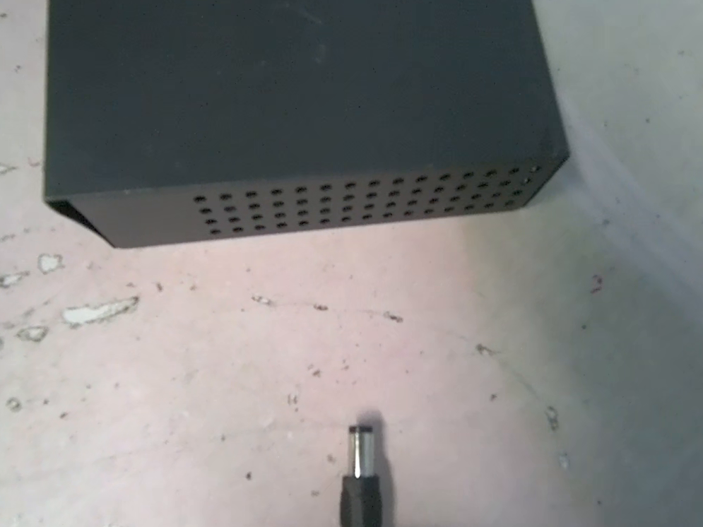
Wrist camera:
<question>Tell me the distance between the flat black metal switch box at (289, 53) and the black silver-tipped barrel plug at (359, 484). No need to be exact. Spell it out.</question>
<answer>Three inches</answer>
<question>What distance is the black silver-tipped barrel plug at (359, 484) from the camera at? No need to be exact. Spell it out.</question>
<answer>Four inches</answer>
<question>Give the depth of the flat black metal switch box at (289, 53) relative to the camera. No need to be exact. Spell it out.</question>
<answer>Four inches</answer>
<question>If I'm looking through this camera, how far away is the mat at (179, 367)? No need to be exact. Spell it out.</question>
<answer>Four inches</answer>
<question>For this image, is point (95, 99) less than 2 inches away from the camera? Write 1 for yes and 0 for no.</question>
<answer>0</answer>
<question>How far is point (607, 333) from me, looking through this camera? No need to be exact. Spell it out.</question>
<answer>Five inches</answer>
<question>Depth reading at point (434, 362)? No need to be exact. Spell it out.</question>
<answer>Four inches</answer>
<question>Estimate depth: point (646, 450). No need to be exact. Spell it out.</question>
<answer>Four inches</answer>
